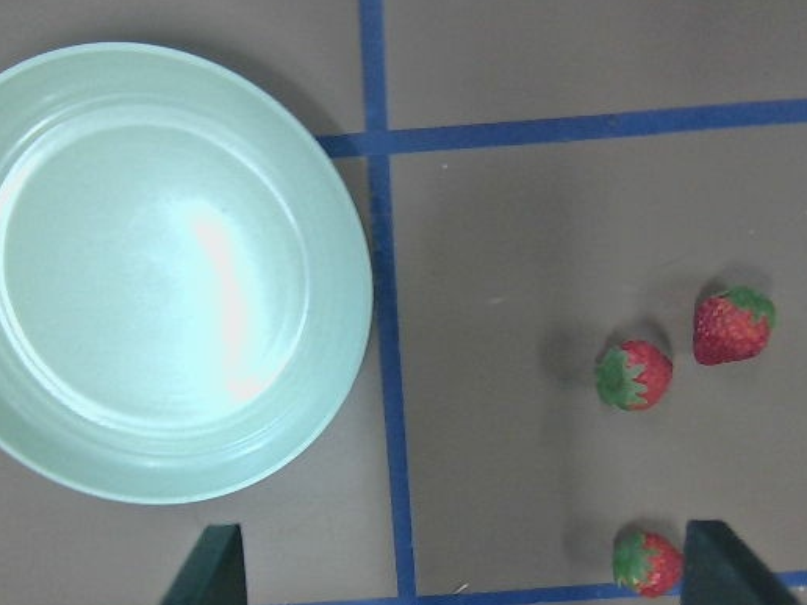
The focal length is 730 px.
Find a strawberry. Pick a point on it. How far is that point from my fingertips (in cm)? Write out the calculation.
Where the fingertips would meet: pixel (462, 541), depth ~ 15.9 cm
Strawberry: pixel (735, 319), depth ~ 30.9 cm
Ahead = object depth - fingertip depth = 30.9 - 15.9 = 15.0 cm
Right of the fingertips ~ 12.6 cm
Down from the fingertips ~ -5.7 cm
Distance = sqrt(ahead**2 + right**2 + down**2) = sqrt(15.0**2 + 12.6**2 + (-5.7)**2) = 20.4 cm
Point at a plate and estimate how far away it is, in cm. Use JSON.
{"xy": [138, 283], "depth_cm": 32.5}
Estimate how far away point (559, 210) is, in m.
0.32
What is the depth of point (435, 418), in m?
0.35
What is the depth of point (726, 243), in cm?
32.7
